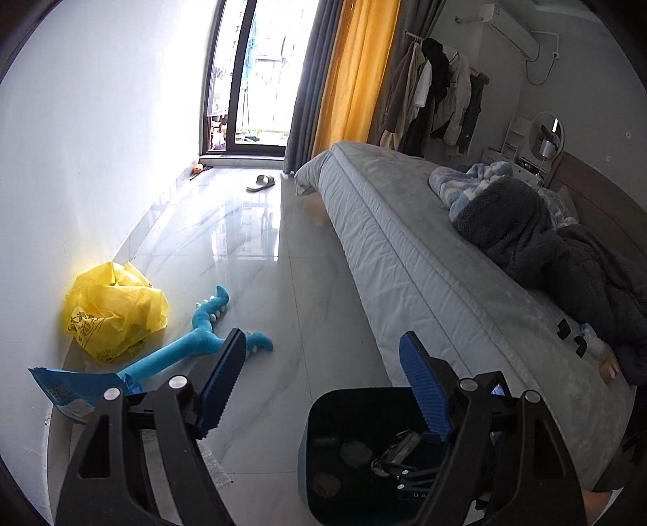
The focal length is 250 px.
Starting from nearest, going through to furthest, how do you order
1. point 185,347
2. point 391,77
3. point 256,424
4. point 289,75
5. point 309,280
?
point 256,424
point 185,347
point 309,280
point 391,77
point 289,75

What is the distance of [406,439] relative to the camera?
0.821 ft

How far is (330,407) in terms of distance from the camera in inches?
14.11

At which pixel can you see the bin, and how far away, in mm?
(344, 395), 342 mm

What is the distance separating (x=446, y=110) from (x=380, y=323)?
6.373ft

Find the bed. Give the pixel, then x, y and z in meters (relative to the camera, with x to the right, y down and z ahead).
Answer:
(404, 243), at (0.170, -0.051, 0.488)

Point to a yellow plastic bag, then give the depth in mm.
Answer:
(117, 312), 490 mm

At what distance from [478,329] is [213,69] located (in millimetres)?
2248

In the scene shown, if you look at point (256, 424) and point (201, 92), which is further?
point (201, 92)

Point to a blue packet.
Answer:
(69,389)

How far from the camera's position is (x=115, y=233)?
69.1 cm

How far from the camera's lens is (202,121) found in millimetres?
1601

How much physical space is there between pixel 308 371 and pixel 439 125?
2104 mm

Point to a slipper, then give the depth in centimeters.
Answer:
[261,182], 156.2 centimeters

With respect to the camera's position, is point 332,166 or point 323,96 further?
point 323,96

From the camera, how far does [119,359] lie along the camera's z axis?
0.485m

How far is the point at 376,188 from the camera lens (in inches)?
25.49

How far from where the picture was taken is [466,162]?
6.787ft

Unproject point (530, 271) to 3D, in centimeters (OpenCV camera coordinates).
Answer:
(37.9, 0.5, 33.4)

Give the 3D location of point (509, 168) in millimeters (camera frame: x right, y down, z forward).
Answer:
(620, -329, 598)

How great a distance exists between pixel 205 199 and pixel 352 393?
135.5cm

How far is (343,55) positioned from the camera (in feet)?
4.134
